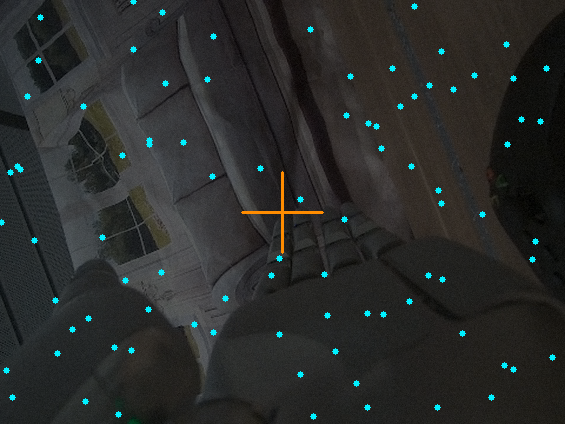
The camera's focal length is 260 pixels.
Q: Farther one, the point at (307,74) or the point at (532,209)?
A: the point at (307,74)
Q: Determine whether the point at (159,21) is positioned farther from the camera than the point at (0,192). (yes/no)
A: no
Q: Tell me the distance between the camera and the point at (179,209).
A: 59.0 cm
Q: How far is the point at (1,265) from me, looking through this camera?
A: 118.6 cm
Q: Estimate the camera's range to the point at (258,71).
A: 55.4 cm
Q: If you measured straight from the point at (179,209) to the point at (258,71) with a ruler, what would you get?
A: 32.1 cm
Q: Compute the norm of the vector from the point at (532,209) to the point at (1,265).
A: 177.4 cm
